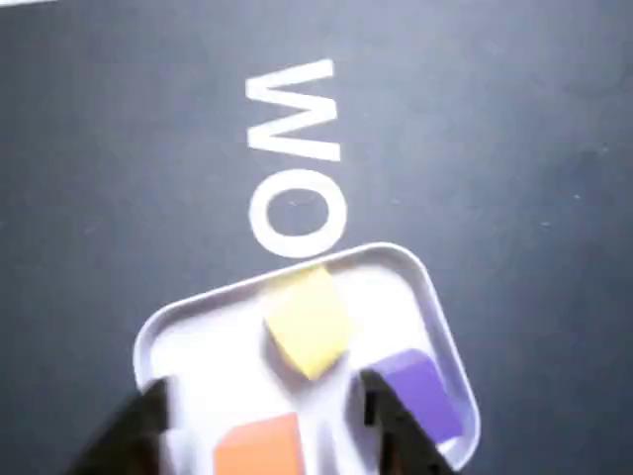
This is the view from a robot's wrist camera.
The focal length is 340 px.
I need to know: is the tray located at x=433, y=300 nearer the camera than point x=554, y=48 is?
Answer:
Yes
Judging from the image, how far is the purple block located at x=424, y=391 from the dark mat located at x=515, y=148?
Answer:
12 cm
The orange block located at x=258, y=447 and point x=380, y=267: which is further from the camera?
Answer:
Point x=380, y=267
